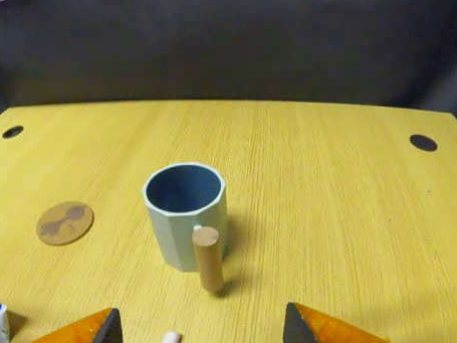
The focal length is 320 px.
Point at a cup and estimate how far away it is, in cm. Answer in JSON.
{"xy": [184, 189], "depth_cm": 35.3}
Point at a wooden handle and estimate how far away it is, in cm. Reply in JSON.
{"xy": [206, 234], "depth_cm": 25.1}
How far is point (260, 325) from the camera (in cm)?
27.1
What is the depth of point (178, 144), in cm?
55.0
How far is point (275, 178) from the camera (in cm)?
44.9
